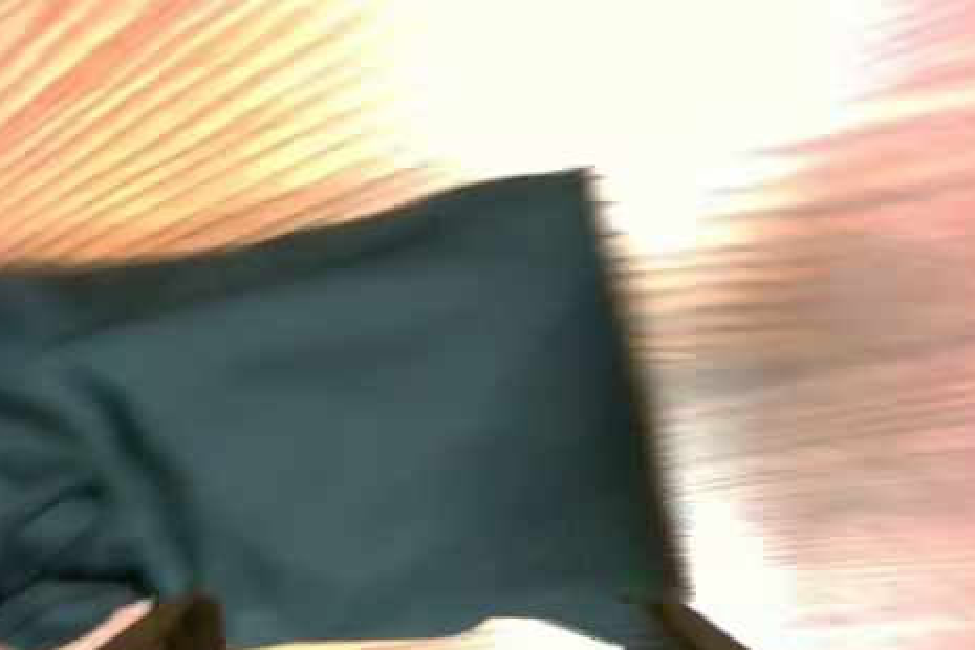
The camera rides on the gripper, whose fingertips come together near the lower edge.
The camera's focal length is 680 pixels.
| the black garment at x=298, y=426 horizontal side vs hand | left |
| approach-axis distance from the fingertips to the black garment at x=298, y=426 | 15 cm |
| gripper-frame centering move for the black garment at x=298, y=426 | left 5 cm, down 5 cm |
